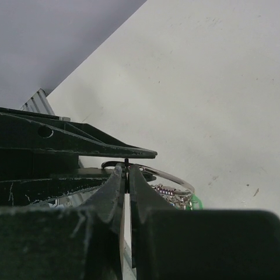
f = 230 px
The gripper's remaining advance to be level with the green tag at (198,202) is 0.086 m.
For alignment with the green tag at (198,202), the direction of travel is right.
